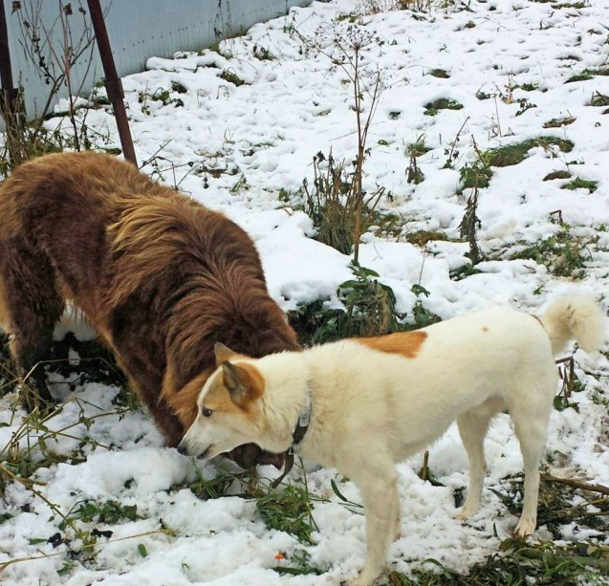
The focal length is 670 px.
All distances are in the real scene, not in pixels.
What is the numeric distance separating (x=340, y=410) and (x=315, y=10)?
1102 cm

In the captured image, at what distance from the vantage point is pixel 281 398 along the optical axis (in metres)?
2.59

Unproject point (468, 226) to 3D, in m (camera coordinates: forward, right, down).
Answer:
(5.22, 1.29, -0.52)

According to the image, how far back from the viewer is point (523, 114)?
7348 mm

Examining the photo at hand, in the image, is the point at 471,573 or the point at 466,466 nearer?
the point at 471,573

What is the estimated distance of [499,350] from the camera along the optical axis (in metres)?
2.81

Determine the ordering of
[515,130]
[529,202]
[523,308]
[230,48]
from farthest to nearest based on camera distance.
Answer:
[230,48] → [515,130] → [529,202] → [523,308]

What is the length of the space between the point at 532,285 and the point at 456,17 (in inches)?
309

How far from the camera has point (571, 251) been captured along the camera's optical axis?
16.2 ft

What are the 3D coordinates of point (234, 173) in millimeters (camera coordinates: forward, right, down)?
(6770, -707, -1209)

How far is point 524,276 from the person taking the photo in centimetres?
486

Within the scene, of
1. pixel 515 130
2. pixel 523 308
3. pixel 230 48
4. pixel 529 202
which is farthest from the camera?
pixel 230 48

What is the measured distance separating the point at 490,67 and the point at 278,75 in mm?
2866

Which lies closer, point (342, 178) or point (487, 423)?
point (487, 423)

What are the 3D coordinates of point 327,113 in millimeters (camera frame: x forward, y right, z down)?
(8315, 284, -2228)

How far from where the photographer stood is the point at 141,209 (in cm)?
361

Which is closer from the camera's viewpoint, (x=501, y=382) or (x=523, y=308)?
(x=501, y=382)

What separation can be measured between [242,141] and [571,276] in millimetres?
4027

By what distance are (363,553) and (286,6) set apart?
36.2 ft

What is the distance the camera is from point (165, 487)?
3294mm

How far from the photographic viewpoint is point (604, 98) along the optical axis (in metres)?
7.22

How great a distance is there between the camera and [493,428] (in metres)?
3.74

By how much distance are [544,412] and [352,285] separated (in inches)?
64.7
